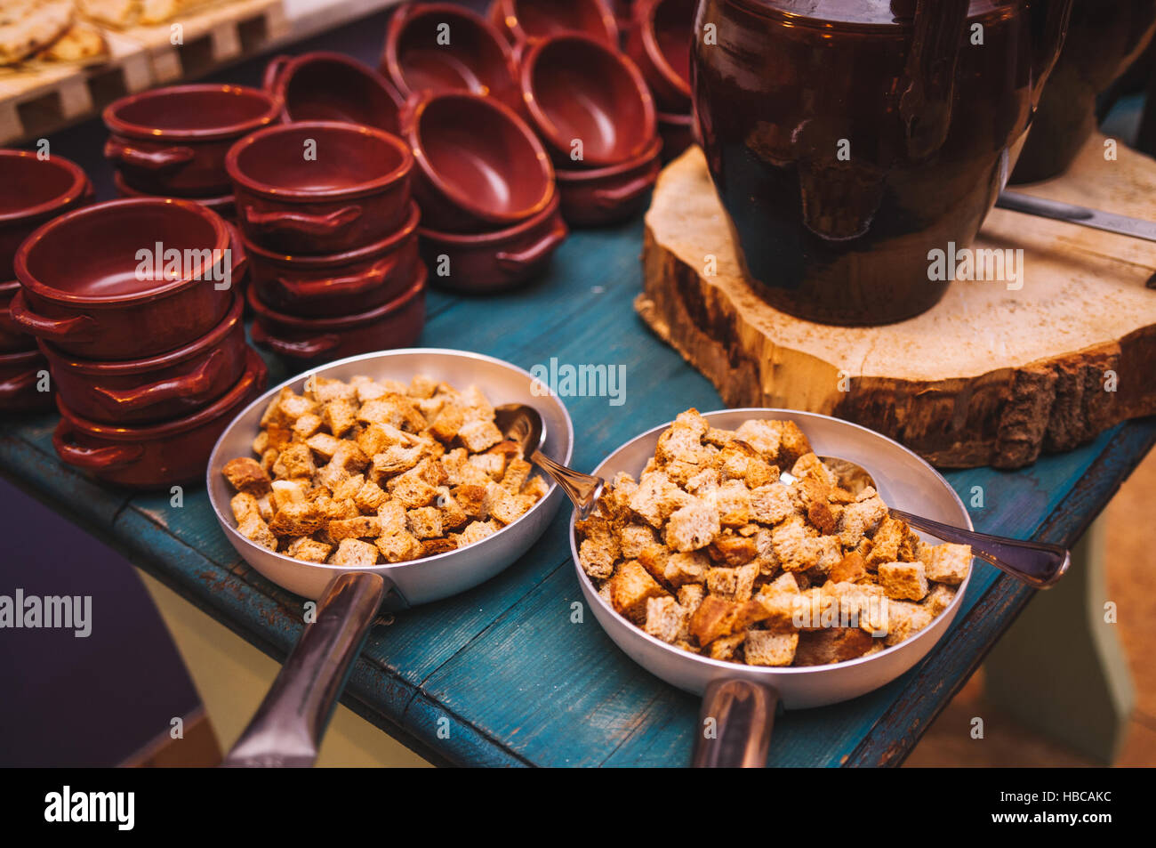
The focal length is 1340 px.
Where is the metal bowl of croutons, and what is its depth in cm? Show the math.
Location: (764, 554)
Opposite edges: (573, 534), (966, 578)
Span in pixels = √((966 - 573)² + (578 - 534)²) = 395 px
True span ≈ 19.8 cm
Distance = focal length · true span / span in pixels = 1340 · 19.8 / 395 = 67.2 cm
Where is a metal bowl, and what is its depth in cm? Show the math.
Location: (789, 681)
Opposite edges: (622, 650), (951, 489)
Span in pixels = √((951 - 622)² + (650 - 489)²) = 366 px
True span ≈ 18.0 cm
Distance = focal length · true span / span in pixels = 1340 · 18.0 / 366 = 65.9 cm
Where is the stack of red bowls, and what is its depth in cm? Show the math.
Location: (139, 335)
Opposite edges: (114, 200), (169, 485)
Span in pixels = √((169 - 114)² + (485 - 200)²) = 290 px
True span ≈ 16.6 cm
Distance = focal length · true span / span in pixels = 1340 · 16.6 / 290 = 76.7 cm
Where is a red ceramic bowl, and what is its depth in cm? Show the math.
Location: (124, 278)
Opposite edges: (12, 300), (242, 261)
Span in pixels = √((242 - 12)² + (300 - 261)²) = 233 px
True span ≈ 13.3 cm
Distance = focal length · true span / span in pixels = 1340 · 13.3 / 233 = 76.5 cm
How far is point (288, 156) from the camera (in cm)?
88.6
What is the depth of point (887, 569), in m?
0.657
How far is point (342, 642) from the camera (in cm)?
62.0
